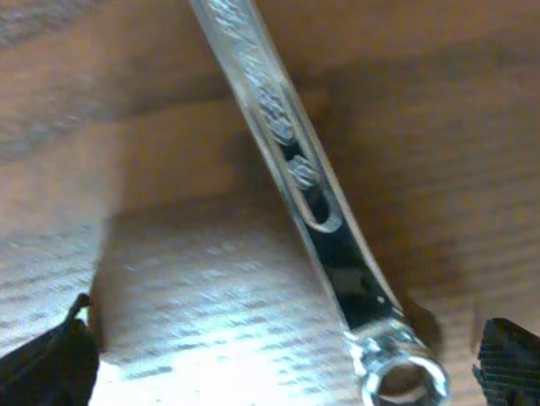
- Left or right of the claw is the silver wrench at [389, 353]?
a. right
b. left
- a. right
